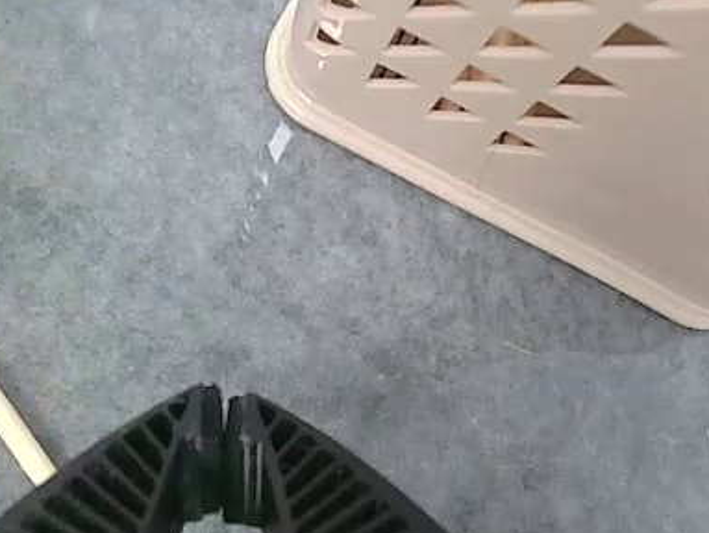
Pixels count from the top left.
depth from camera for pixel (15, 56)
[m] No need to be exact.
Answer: about 0.20 meters
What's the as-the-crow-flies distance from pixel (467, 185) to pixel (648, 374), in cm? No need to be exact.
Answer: about 7 centimeters
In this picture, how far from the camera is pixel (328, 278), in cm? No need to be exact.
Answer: about 21 centimeters
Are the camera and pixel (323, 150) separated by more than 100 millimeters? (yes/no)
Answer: yes
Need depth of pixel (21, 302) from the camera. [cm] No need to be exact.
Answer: about 19 centimeters
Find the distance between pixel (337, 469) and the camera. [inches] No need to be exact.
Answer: about 4 inches
